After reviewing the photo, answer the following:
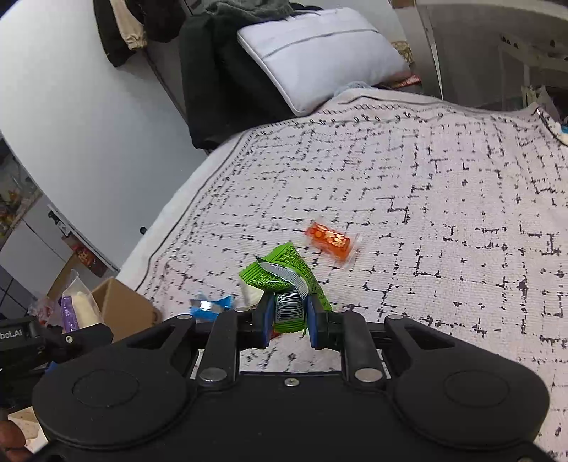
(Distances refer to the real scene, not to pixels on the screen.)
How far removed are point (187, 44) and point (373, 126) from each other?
48.3 centimetres

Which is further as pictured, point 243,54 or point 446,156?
point 243,54

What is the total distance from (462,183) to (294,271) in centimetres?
22.3

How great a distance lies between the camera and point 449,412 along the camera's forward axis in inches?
1.49

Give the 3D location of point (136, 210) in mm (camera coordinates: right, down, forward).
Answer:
(-845, -129, 1268)

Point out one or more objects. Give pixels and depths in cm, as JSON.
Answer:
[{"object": "blue wrapper", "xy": [209, 303], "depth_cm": 27.0}, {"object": "orange candy", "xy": [332, 242], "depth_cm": 25.4}, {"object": "green packet", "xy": [284, 280], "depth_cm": 13.3}, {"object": "pillow", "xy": [319, 49], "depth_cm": 48.0}]

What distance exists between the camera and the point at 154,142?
4.229 ft

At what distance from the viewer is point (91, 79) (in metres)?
0.88

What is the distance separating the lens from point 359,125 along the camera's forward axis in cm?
40.9

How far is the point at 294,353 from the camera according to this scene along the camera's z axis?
213 millimetres

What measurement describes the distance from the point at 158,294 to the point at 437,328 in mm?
363

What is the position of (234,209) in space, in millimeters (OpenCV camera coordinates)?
(-88, -39, 403)

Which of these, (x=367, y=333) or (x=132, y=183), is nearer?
(x=367, y=333)

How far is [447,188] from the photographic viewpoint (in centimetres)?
25.0

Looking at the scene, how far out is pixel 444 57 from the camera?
0.56 meters

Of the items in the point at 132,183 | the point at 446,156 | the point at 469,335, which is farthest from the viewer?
the point at 132,183

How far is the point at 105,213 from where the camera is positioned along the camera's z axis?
112.2 cm

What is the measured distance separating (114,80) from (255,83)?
1.11 metres
